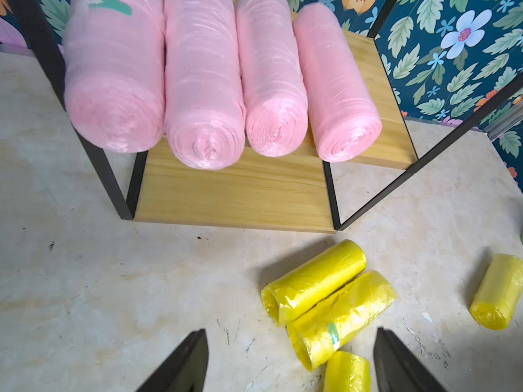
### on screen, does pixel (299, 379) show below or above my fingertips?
Below.

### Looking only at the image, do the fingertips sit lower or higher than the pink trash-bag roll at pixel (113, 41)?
Lower.

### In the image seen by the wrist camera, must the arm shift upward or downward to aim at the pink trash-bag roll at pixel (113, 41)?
Up.

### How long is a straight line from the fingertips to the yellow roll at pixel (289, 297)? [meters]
0.189 m.

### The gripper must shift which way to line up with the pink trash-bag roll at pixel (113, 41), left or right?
Left.

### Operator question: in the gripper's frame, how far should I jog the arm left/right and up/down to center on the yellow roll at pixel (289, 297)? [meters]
Left 0.007 m, then down 0.126 m.

